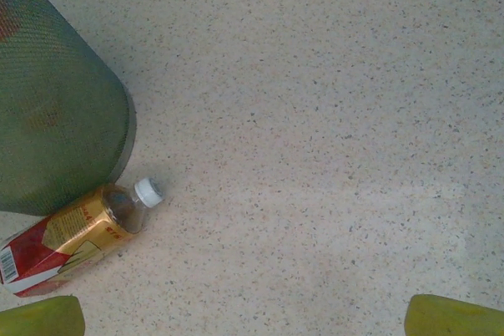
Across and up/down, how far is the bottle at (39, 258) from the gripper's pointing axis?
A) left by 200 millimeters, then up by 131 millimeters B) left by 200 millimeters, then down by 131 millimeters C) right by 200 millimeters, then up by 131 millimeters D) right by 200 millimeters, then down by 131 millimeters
B
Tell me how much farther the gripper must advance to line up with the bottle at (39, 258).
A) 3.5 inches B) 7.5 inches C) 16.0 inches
B
